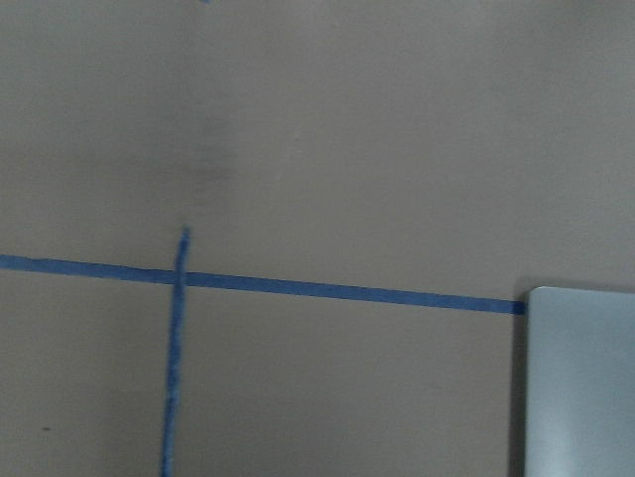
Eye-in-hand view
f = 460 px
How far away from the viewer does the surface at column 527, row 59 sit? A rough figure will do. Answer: Roughly 358 mm
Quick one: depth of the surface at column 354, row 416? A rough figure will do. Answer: Roughly 333 mm
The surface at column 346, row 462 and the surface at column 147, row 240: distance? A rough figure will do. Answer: Roughly 213 mm
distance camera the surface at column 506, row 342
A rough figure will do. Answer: Roughly 343 mm
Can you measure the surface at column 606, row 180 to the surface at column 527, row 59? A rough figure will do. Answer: Roughly 112 mm
